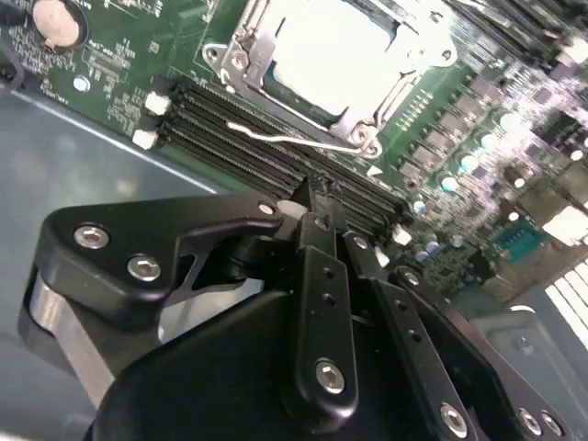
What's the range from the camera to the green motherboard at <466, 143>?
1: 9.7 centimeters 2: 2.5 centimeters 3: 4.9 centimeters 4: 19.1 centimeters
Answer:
4
